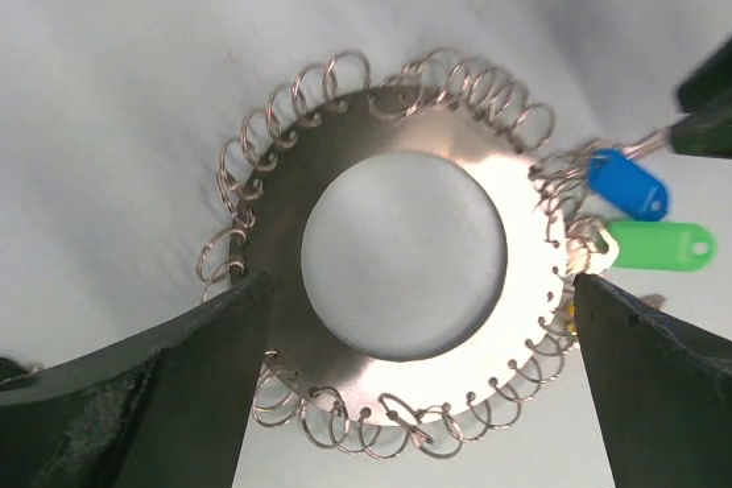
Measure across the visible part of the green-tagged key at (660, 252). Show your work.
Actual span ≈ 2.2 cm
Edges: (660, 269), (662, 221)
Span in pixels = √((662 − 660)² + (269 − 221)²) = 48 px
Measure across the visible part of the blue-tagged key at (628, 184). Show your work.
Actual span ≈ 2.1 cm
Edges: (615, 205), (640, 168)
Span in pixels = √((640 − 615)² + (205 − 168)²) = 45 px
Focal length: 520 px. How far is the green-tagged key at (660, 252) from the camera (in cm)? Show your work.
Depth = focal length × actual span / span in pixels = 520 × 2.2 / 48 = 23.8 cm
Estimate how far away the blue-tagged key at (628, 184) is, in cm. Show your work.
Depth = focal length × actual span / span in pixels = 520 × 2.1 / 45 = 24.3 cm
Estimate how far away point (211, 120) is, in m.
0.194
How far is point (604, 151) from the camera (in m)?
0.236
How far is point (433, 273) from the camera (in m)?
0.218
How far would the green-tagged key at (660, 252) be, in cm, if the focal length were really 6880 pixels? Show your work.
Depth = focal length × actual span / span in pixels = 6880 × 2.2 / 48 = 315.3 cm
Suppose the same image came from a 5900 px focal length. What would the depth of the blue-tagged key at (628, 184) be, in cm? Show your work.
Depth = focal length × actual span / span in pixels = 5900 × 2.1 / 45 = 275.3 cm
